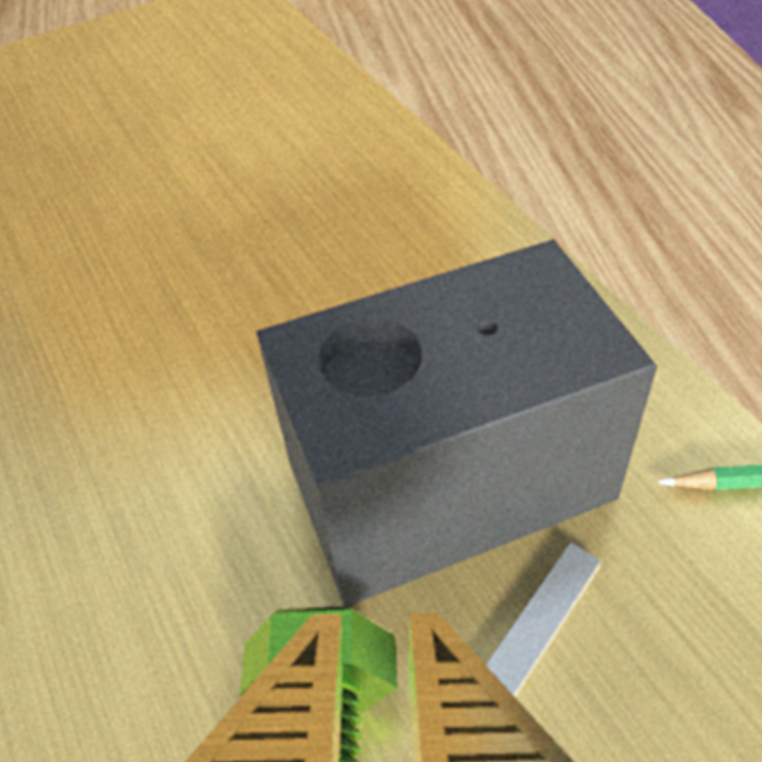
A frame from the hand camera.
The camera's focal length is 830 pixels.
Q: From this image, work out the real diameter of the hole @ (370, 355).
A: 2.5 cm
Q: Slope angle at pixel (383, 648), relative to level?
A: 60°
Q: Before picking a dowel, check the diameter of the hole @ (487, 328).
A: 0.5 cm
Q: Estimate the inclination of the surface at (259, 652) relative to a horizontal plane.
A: 60°
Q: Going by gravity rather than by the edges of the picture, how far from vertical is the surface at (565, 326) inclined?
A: 90°
